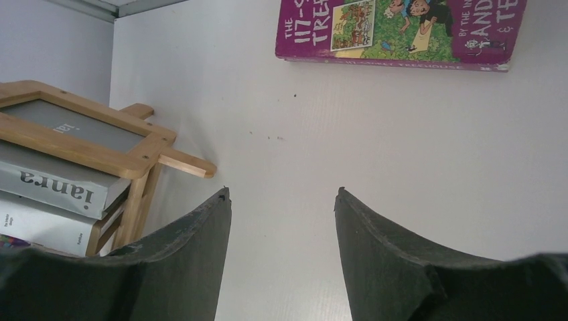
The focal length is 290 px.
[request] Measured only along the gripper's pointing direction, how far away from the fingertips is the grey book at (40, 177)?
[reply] 7.8 centimetres.
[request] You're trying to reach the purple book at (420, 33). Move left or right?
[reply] Right.
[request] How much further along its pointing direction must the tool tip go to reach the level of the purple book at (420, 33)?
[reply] 12.4 centimetres.
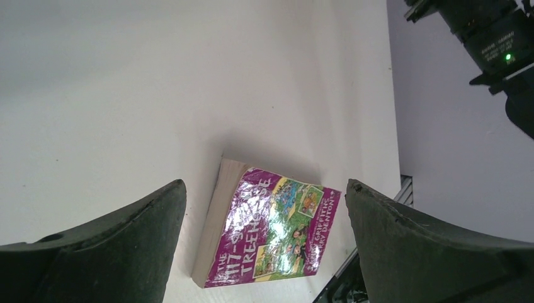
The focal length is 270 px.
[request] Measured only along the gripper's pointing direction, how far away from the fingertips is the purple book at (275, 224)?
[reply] 5.6 centimetres.
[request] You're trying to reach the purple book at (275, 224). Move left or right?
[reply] Right.
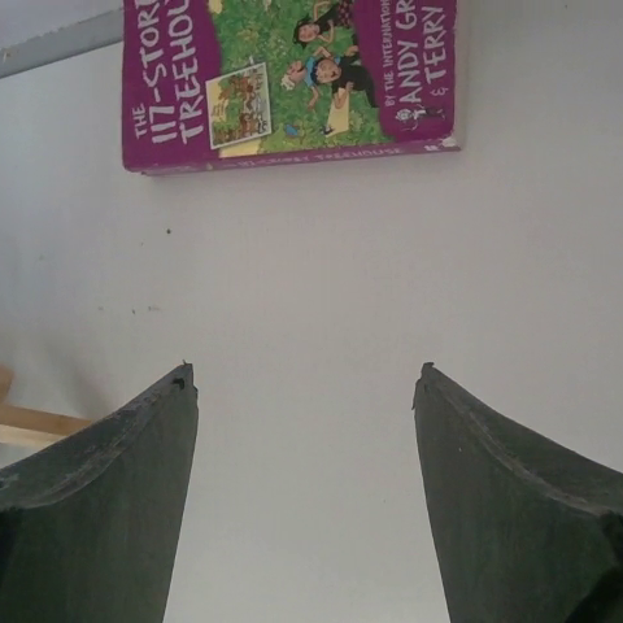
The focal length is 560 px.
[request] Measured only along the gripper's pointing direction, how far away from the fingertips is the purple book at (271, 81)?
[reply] 19.3 centimetres.
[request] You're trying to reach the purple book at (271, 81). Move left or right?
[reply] Left.
